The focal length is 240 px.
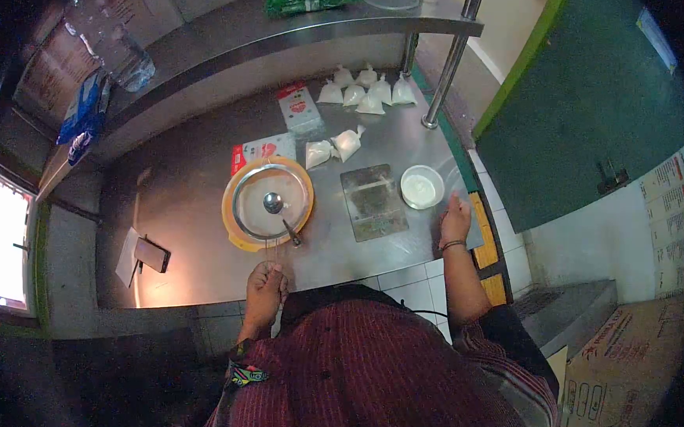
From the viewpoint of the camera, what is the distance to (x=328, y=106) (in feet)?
2.345

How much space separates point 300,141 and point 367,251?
37.4 cm

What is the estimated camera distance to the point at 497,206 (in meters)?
1.325

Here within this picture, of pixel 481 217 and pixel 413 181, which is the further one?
pixel 481 217

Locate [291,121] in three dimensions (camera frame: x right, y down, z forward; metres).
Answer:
(-0.158, -0.289, 0.707)

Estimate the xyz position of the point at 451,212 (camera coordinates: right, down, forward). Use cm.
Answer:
(24.6, -0.2, 50.2)

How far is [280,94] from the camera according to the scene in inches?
28.74

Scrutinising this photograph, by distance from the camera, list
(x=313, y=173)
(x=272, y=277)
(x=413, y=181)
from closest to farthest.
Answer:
(x=272, y=277)
(x=413, y=181)
(x=313, y=173)

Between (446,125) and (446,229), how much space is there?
58.56 inches

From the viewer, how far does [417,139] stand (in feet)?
2.235

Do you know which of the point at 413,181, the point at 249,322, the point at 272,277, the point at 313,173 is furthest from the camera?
the point at 313,173

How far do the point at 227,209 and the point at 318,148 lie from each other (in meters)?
0.284

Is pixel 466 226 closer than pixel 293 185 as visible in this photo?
Yes

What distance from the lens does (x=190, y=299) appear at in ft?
1.848

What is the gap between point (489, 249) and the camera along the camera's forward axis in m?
1.279

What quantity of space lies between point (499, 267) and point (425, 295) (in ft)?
1.840

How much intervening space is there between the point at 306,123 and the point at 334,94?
0.138 meters

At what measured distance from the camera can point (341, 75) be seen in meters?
0.720

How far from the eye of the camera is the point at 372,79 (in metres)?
0.689

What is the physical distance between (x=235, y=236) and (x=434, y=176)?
0.509 meters

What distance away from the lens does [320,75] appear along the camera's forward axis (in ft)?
2.386

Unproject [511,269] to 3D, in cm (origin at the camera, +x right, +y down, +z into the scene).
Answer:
(106.6, 34.7, 120.7)

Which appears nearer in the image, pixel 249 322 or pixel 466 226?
pixel 249 322
